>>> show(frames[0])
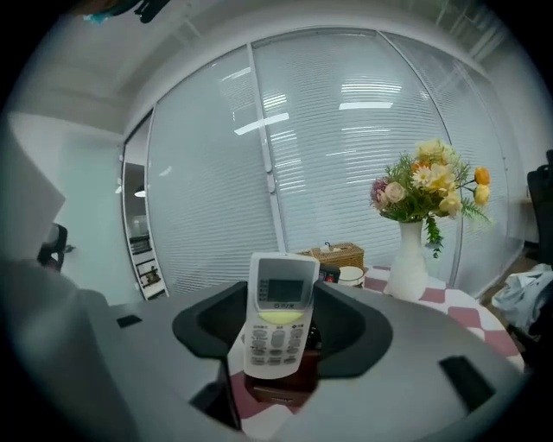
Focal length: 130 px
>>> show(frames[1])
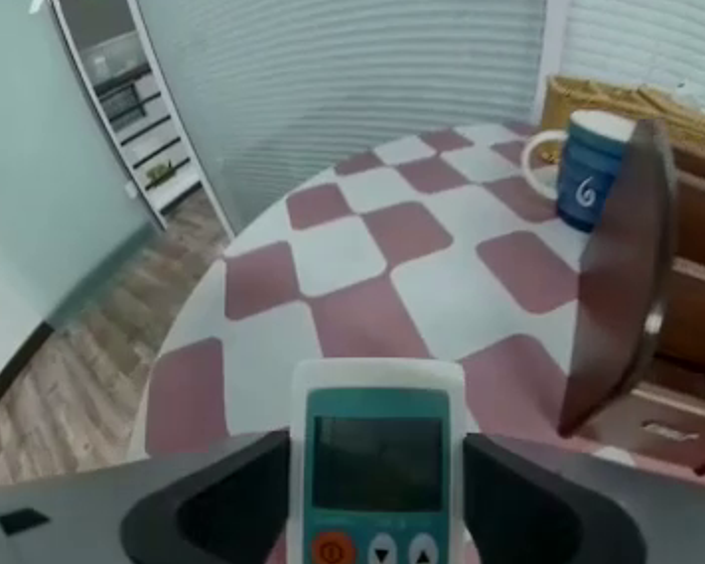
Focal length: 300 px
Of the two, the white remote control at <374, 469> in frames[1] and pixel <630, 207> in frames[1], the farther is pixel <630, 207> in frames[1].
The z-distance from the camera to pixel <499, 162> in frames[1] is 13.3 inches.
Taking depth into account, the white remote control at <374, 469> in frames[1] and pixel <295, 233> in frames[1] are 9.7 inches apart.
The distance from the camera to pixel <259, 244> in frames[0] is 24.9 inches.
